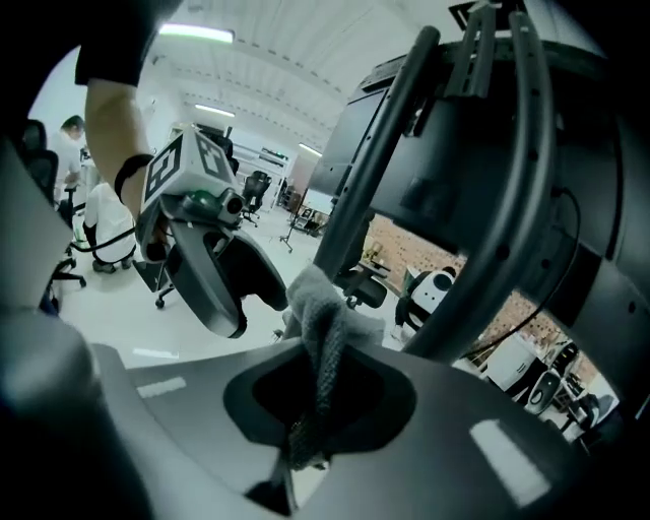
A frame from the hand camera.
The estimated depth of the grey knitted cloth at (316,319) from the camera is 0.088 m.
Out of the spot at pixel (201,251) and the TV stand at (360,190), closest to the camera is the spot at pixel (201,251).
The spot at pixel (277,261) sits 2.302 m from the camera.
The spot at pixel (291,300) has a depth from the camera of 0.107 m.
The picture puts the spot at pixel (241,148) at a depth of 3.901 m.
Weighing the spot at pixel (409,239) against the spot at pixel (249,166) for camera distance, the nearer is the spot at pixel (409,239).
